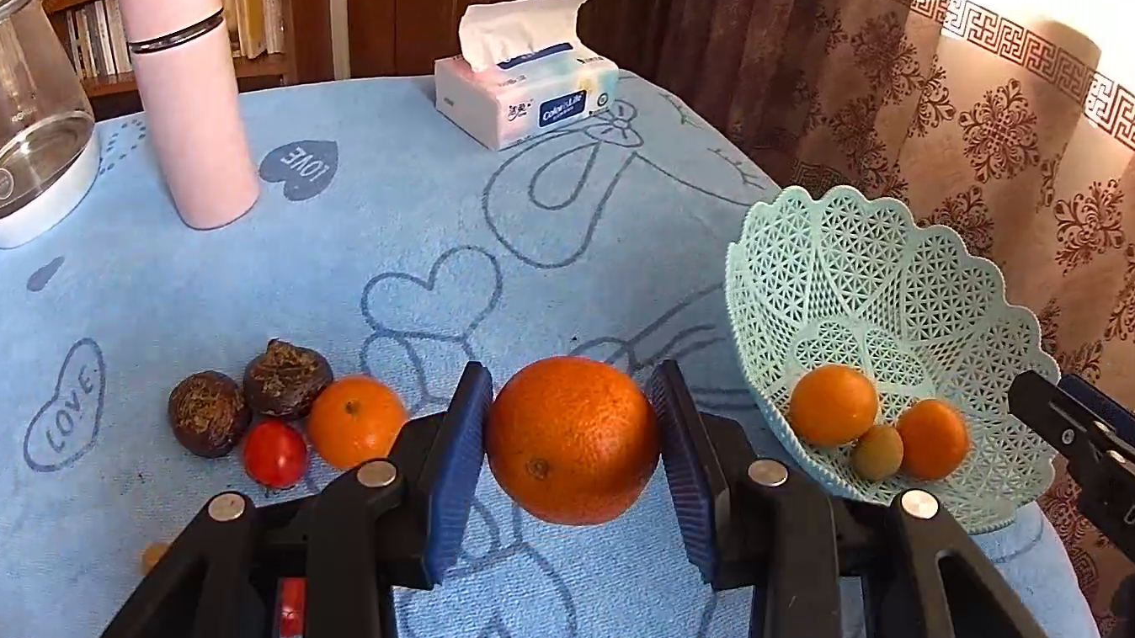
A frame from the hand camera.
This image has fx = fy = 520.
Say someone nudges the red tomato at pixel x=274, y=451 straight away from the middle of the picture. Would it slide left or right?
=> left
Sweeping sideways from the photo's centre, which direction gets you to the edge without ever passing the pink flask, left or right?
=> right
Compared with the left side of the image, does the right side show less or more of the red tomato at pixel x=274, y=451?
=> less
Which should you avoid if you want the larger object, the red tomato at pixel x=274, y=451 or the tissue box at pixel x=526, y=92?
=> the red tomato
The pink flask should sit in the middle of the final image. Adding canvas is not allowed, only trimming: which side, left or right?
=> right
